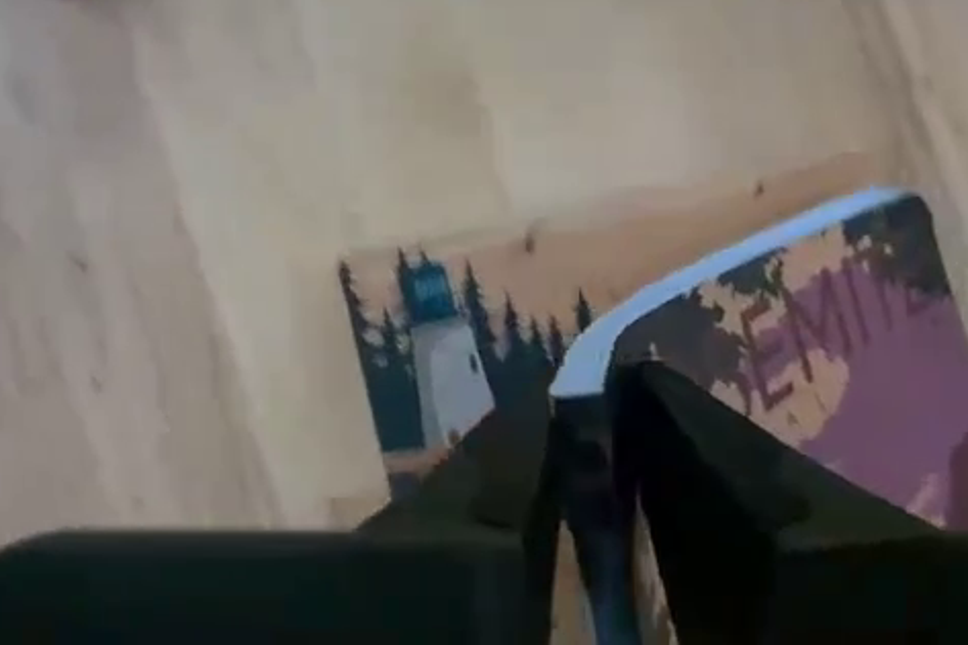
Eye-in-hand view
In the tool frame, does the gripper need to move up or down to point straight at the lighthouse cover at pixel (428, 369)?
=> down
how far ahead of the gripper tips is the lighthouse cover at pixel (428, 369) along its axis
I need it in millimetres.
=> about 65 mm
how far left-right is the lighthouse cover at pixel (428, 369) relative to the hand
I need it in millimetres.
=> left by 42 mm
